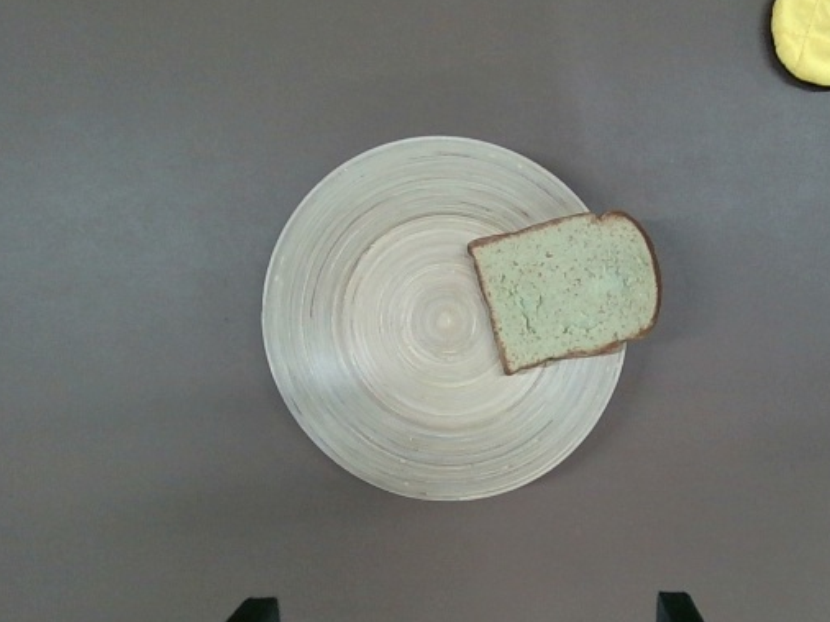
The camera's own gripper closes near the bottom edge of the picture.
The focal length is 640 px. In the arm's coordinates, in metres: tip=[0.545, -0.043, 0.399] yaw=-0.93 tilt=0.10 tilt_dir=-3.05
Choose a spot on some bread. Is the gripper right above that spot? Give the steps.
Bread: at (565, 289)
Going straight down, the gripper lands at: (522, 365)
Offset right in the image ~ 0.035 m
Offset up in the image ~ 0.062 m
Image right, in the arm's axes = (cos(yaw), sin(yaw)) = (cos(-0.93), sin(-0.93)) = (0.598, -0.802)
Image up, in the arm's axes = (-sin(yaw), cos(yaw)) = (0.802, 0.598)
Move = offset right * image right + offset up * image up = 0.035 * (0.598, -0.802) + 0.062 * (0.802, 0.598) = (0.071, 0.009) m
Goal = tip + move = (0.545, -0.043) + (0.071, 0.009) = (0.616, -0.034) m
Distance to move = sqrt(0.071**2 + 0.009**2) = 0.072 m
Lined up (within 0.02 m)? 0.072 >= 0.02, so no
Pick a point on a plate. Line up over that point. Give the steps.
Plate: at (394, 319)
Going straight down, the gripper lands at: (522, 365)
Offset right in the image ~ -0.112 m
Offset up in the image ~ 0.037 m
Image right, in the arm's axes = (cos(yaw), sin(yaw)) = (cos(-0.93), sin(-0.93)) = (0.598, -0.802)
Image up, in the arm's axes = (-sin(yaw), cos(yaw)) = (0.802, 0.598)
Move = offset right * image right + offset up * image up = -0.112 * (0.598, -0.802) + 0.037 * (0.802, 0.598) = (-0.037, 0.112) m
Goal = tip + move = (0.545, -0.043) + (-0.037, 0.112) = (0.508, 0.069) m
Distance to move = sqrt((-0.037)**2 + 0.112**2) = 0.118 m
Lined up before the move (within 0.02 m)? 0.118 >= 0.02, so no
